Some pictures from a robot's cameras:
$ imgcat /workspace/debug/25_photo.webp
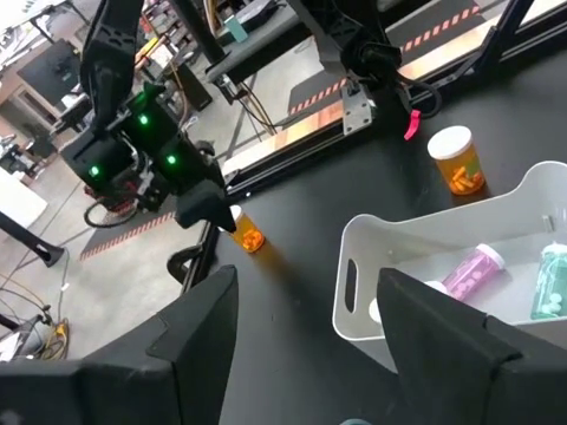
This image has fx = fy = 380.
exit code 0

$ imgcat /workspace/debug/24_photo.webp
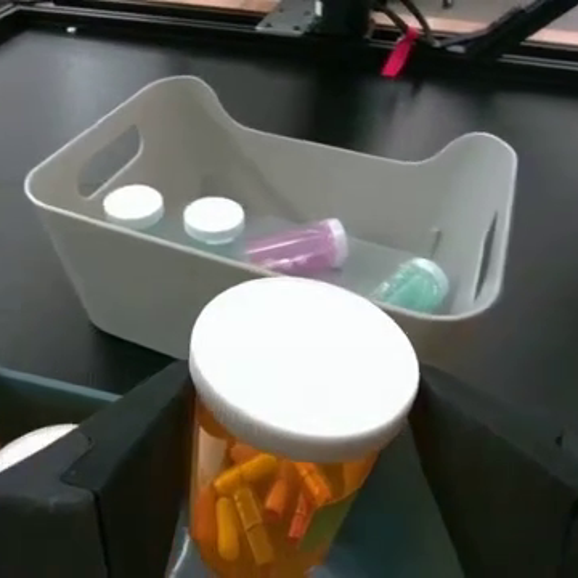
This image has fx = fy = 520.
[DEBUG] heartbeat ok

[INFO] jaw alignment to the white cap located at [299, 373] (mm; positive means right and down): -3, -11
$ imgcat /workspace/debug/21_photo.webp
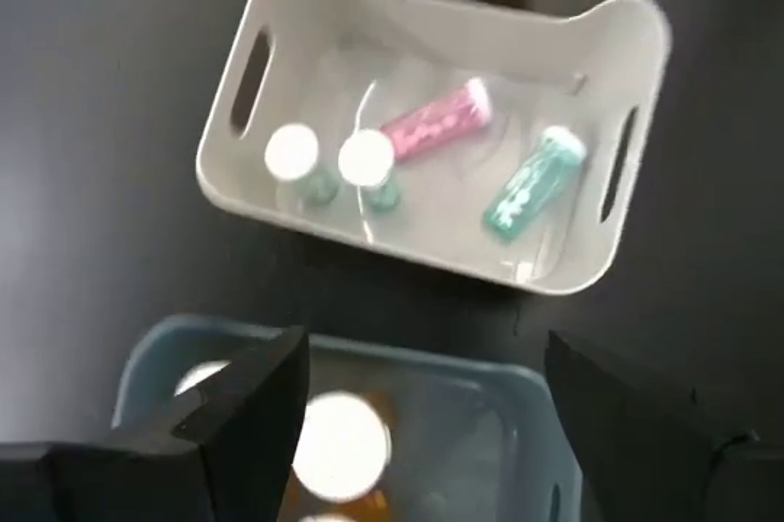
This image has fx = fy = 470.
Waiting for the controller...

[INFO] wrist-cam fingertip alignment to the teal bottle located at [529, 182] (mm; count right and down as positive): 68, -10
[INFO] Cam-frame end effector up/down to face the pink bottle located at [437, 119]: up
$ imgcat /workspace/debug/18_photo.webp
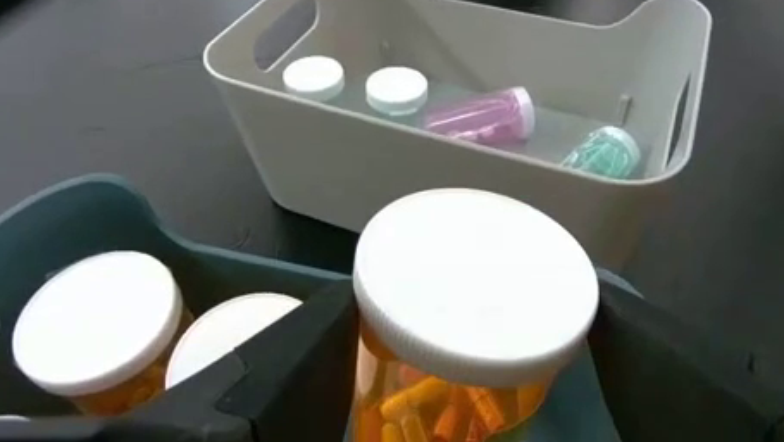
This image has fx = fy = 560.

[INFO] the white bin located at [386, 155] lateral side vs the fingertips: left
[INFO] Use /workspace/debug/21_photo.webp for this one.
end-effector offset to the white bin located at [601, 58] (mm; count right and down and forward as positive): 99, -74, 165
